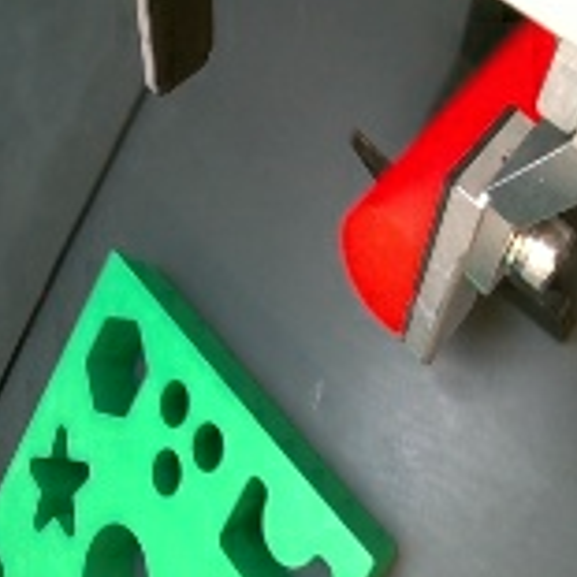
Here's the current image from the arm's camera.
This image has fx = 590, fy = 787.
Input: Tell me the distance from the camera to the spot at pixel <132, 258>. I need it in cm.
Output: 40.9
Input: The spot at pixel <150, 370> is how far from the camera, in cm?
Output: 36.8
Input: Say whether the spot at pixel <396, 187> sits closer to the lens than the spot at pixel <87, 262> does.
Output: Yes.
Input: For the log: distance between the spot at pixel <68, 76> and the spot at pixel <150, 370>, in cm?
Output: 19.8
Input: From the camera, how far is the spot at pixel <53, 247>, in cm?
Output: 47.2
Input: How far from the camera would you say the spot at pixel <46, 362> is, in cm?
Output: 47.4
Input: Are the camera and the spot at pixel <68, 76> separated by more than 20 cm?
Output: Yes.
